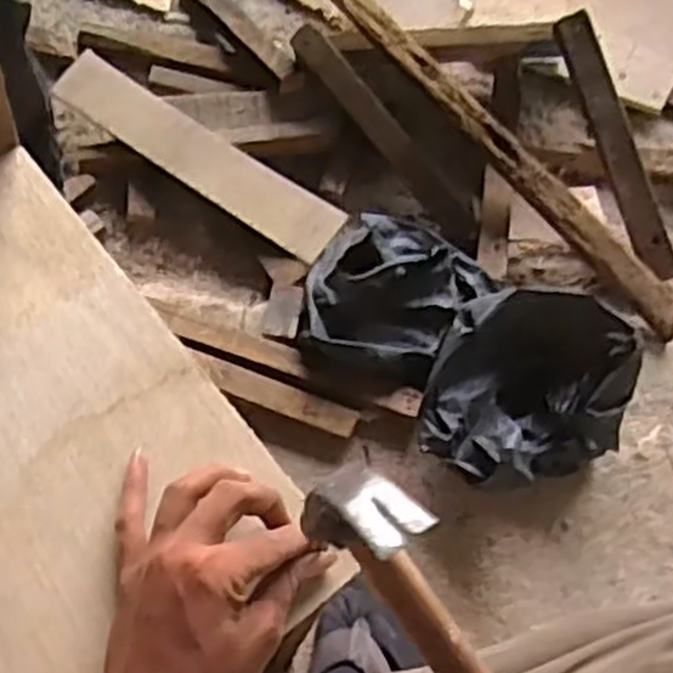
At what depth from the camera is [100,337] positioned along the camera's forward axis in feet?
1.61

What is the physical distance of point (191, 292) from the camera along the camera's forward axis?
88.7 cm

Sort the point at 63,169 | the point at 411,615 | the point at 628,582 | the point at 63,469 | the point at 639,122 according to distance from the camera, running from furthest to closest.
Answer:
the point at 639,122 > the point at 63,169 > the point at 628,582 > the point at 63,469 > the point at 411,615

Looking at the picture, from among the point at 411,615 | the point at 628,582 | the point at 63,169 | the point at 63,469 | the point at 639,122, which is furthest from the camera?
the point at 639,122

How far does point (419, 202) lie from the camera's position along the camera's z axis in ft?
3.14

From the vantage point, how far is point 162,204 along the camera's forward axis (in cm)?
92.0

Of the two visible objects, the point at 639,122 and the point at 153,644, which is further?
the point at 639,122

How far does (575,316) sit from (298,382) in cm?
25.2

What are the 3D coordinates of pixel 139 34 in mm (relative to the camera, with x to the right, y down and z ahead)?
(-228, -340, 1018)

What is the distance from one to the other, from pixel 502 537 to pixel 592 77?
455mm

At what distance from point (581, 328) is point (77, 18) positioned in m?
0.66

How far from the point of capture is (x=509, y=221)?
0.95 metres

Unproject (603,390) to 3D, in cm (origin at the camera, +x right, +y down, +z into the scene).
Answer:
(22.7, 5.0, 79.5)

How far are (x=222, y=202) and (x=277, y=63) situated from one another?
0.17 metres

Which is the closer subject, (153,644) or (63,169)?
(153,644)

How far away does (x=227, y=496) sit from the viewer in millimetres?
416

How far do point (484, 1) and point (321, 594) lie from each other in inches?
32.57

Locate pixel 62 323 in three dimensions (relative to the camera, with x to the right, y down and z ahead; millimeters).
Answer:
(-159, -8, 493)

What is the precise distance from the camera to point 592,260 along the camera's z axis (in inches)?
35.62

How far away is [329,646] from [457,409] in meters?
0.24

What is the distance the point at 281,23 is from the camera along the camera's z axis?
1.07 m

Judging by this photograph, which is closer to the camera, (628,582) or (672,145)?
(628,582)

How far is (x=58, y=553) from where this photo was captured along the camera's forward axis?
433 mm
